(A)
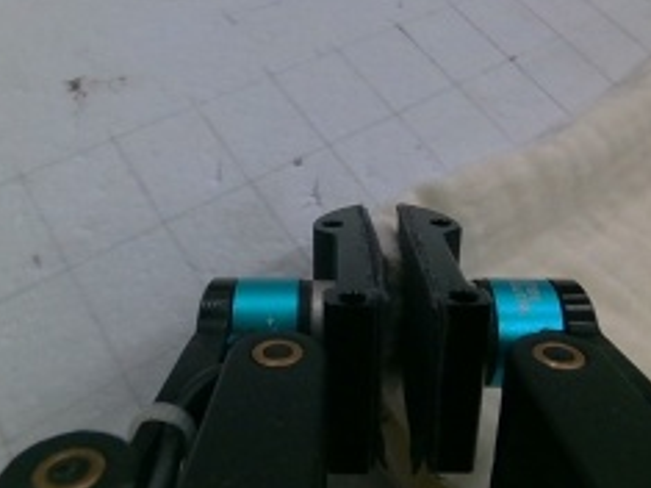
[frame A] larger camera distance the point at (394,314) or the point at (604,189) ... The point at (604,189)
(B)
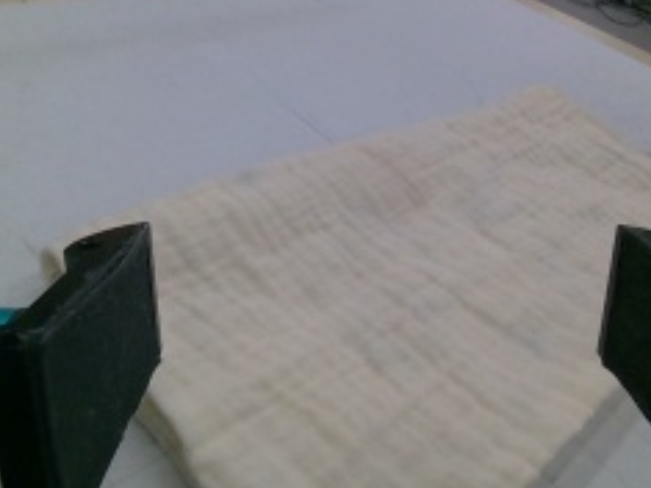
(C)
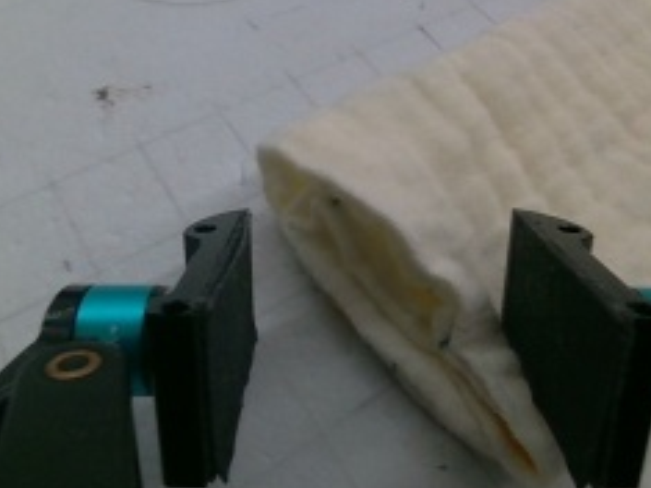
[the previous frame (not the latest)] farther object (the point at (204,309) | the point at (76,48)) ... The point at (76,48)
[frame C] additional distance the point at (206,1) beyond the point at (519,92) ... 3.2 centimetres
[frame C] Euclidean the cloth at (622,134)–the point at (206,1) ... 10.7 centimetres
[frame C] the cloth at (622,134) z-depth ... 12.6 centimetres
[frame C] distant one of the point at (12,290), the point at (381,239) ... The point at (12,290)
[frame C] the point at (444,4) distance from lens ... 16.4 centimetres
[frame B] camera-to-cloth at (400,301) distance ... 21.9 centimetres
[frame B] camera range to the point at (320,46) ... 37.6 centimetres
